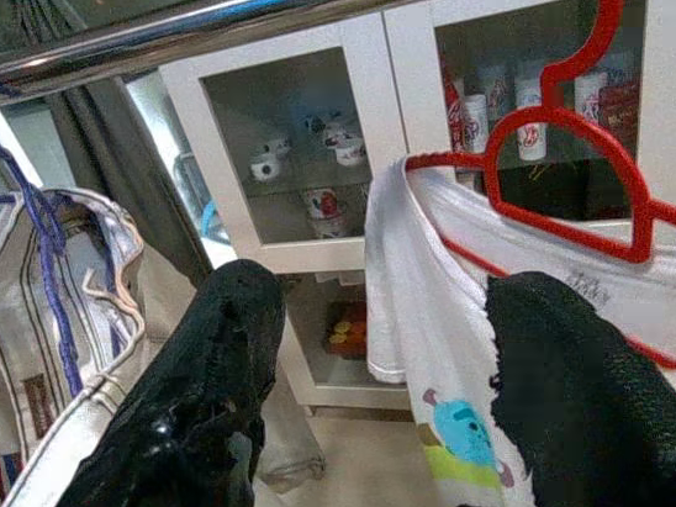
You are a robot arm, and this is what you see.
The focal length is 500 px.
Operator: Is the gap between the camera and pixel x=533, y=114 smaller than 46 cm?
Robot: yes
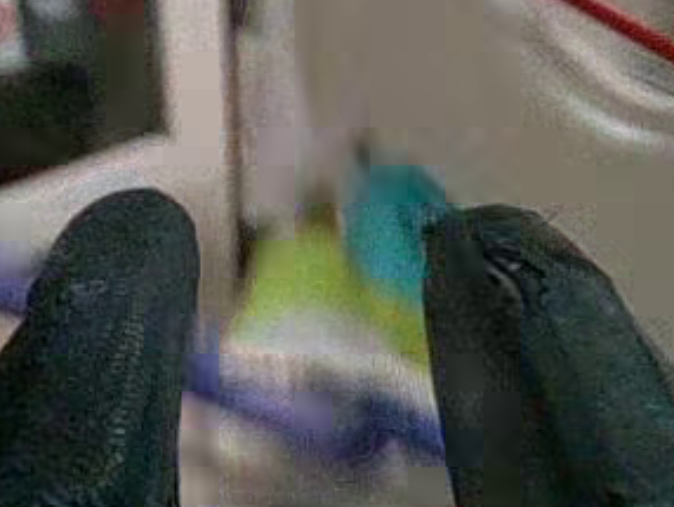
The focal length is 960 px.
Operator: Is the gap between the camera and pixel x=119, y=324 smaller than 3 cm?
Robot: no
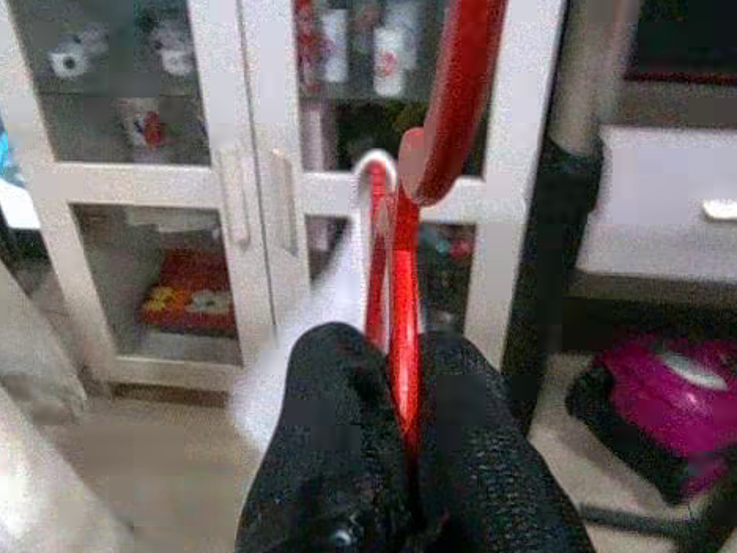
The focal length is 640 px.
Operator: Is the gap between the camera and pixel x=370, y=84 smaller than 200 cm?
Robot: yes
